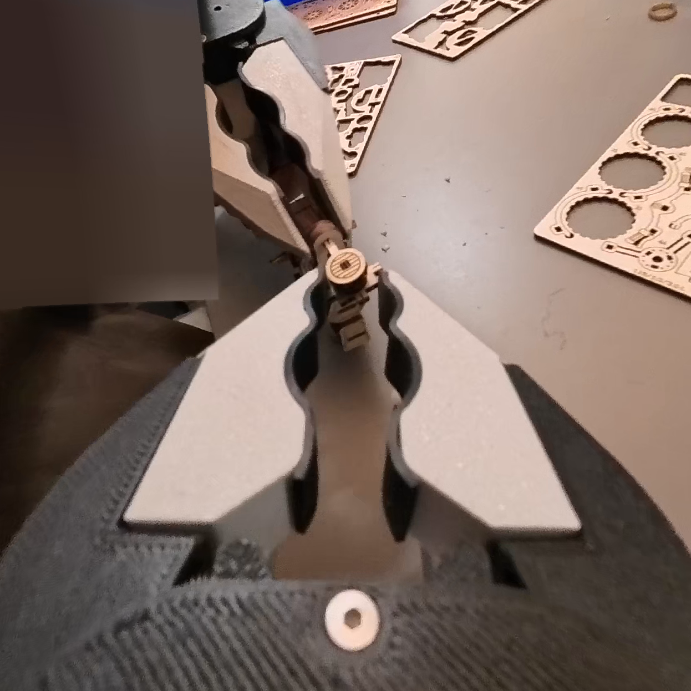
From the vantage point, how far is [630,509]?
0.220 feet

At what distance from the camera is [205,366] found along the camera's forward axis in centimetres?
9.4

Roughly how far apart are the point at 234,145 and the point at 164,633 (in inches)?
6.26

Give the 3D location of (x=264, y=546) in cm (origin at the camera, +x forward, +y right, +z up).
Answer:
(7.5, -1.3, -3.2)

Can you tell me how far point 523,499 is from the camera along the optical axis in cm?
6.8

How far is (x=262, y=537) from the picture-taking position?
0.07 m

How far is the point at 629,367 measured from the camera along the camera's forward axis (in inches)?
7.68

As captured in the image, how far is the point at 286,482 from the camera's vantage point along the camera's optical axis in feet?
0.23

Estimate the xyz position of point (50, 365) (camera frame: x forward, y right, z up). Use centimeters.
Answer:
(23.7, -15.2, -0.9)

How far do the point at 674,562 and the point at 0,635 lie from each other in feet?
0.28

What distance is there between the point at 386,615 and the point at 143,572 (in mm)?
32

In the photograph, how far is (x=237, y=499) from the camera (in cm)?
6.9

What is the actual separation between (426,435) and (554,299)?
17.6 cm

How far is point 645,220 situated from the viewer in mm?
227

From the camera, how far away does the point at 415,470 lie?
7.3cm

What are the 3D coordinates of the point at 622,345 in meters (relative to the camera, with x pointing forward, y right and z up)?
(0.201, 0.127, 0.001)
